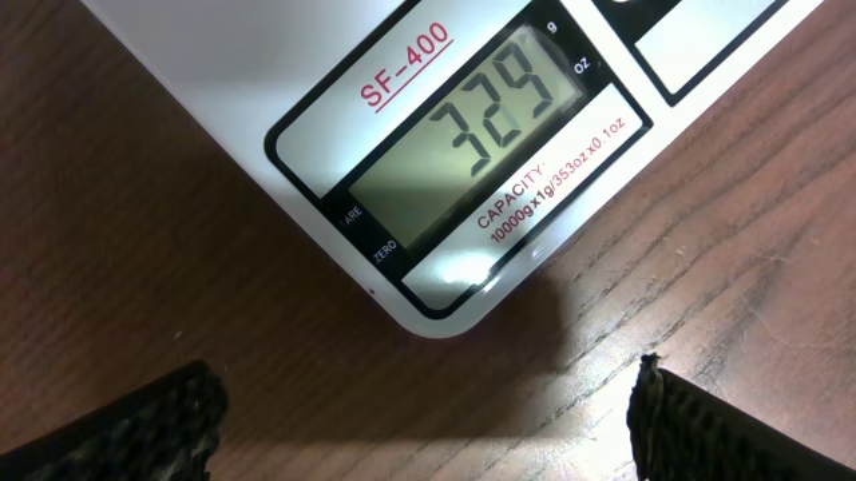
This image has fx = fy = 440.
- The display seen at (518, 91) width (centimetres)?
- 2 cm.
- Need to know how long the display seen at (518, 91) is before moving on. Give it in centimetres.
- 5 cm.
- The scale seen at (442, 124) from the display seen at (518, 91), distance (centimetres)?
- 2 cm.
